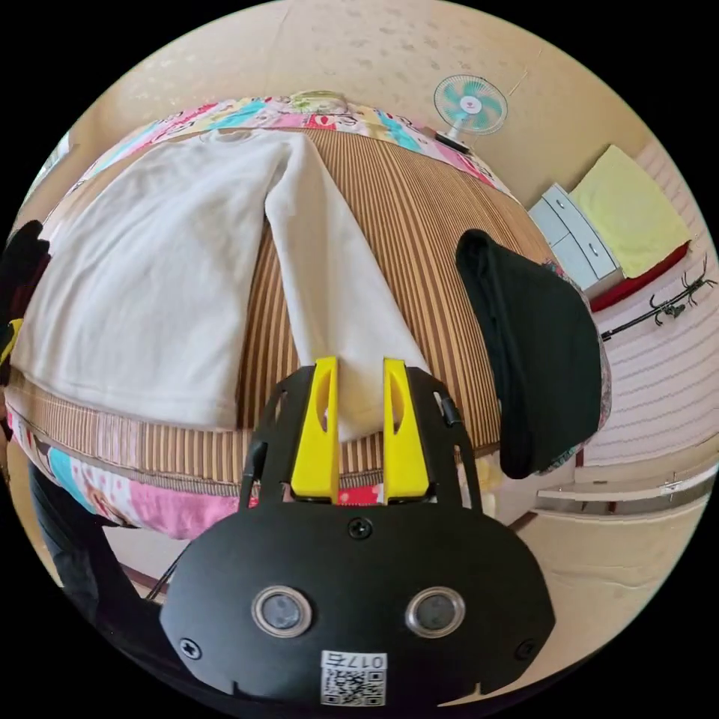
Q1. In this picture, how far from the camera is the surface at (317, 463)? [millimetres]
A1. Roughly 66 mm.

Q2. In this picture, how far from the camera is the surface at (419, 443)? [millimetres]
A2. Roughly 72 mm.

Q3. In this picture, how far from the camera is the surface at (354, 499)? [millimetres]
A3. Roughly 156 mm.

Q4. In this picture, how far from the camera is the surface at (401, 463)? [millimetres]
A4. Roughly 66 mm.

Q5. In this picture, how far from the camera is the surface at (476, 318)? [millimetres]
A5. Roughly 274 mm.

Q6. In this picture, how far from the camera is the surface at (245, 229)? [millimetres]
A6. Roughly 185 mm.

